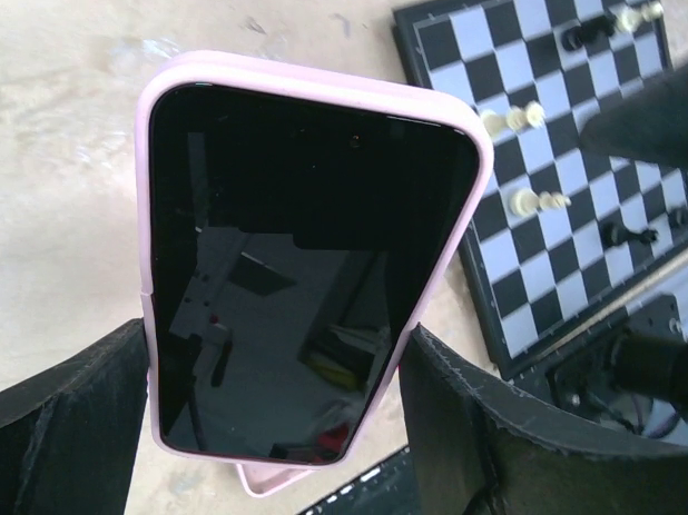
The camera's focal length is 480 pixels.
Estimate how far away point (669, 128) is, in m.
0.171
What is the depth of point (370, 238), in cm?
11.1
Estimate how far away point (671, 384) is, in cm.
43.3
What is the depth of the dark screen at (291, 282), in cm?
12.0
